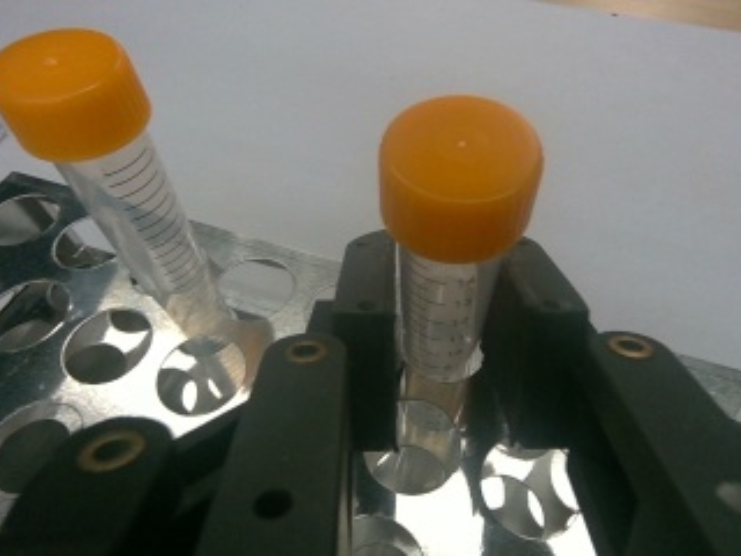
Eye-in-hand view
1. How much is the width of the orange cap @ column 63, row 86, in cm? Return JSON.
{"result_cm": 2}
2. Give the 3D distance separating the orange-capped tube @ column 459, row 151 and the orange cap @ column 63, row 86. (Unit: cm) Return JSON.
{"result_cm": 6}
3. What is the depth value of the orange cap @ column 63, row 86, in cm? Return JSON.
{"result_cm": 7}
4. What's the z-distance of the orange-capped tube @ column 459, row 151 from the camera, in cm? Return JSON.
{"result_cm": 6}
